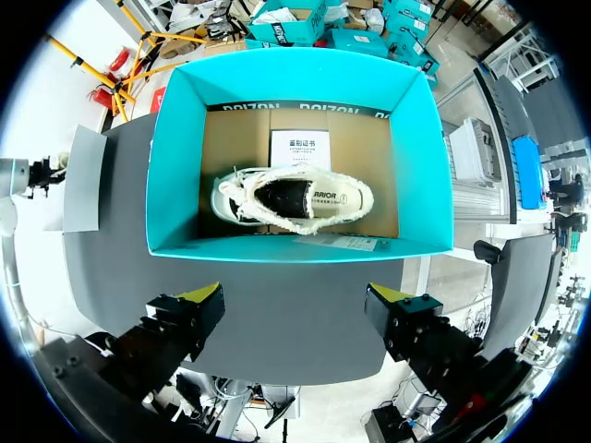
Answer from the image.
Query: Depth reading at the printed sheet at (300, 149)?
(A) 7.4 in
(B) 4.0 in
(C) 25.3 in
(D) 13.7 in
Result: (D)
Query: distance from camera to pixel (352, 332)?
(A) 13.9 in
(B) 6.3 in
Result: (A)
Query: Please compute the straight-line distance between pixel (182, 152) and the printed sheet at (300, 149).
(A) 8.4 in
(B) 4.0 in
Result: (A)
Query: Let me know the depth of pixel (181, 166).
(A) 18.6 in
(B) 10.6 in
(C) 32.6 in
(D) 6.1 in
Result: (B)
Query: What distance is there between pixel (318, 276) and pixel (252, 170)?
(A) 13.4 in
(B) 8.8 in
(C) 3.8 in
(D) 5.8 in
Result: (B)
